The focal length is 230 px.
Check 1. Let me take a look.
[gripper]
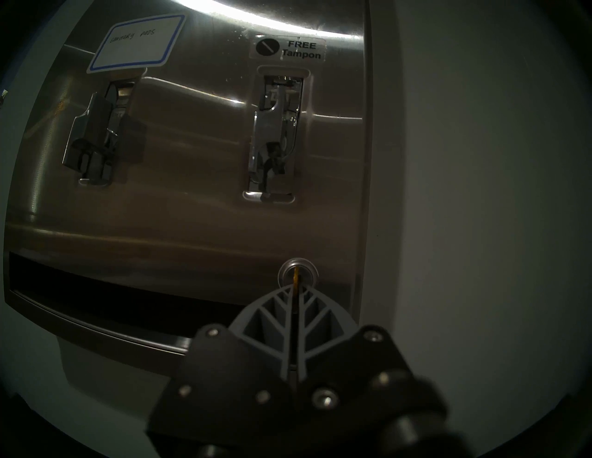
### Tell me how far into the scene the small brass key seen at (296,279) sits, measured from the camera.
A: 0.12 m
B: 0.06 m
A

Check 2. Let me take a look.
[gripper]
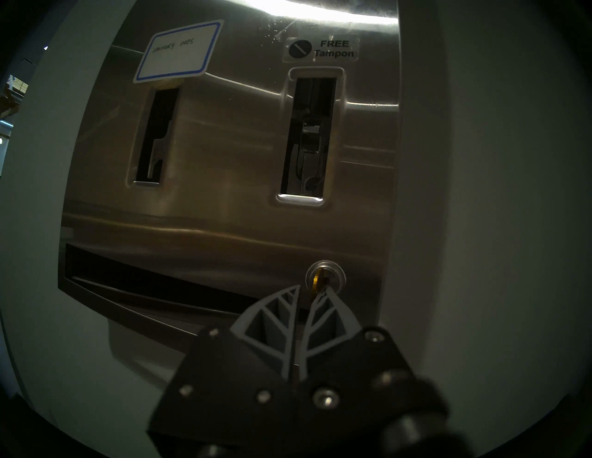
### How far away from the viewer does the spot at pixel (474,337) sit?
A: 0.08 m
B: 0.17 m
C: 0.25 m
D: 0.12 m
C

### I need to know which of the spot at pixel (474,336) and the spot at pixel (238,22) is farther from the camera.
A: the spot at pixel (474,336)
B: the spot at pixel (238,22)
A

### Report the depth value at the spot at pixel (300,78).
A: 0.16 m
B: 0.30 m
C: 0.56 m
A

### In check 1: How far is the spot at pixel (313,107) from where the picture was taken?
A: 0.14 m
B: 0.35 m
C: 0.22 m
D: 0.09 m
A

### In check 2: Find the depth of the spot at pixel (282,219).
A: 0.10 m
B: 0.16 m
B

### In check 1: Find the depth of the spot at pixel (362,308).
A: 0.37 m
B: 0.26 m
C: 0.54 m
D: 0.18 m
D

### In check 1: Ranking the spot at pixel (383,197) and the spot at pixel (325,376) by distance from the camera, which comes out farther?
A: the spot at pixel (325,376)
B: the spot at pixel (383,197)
B

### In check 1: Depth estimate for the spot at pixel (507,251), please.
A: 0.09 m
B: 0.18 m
B

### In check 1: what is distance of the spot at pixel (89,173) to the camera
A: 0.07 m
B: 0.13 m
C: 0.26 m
B

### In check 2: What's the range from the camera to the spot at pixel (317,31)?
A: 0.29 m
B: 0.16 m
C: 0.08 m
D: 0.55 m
B

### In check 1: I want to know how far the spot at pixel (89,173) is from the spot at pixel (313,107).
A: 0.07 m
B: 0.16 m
B

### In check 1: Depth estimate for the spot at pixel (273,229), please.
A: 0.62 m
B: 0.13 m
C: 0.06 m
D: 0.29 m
B

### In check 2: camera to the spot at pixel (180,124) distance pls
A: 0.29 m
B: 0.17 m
B

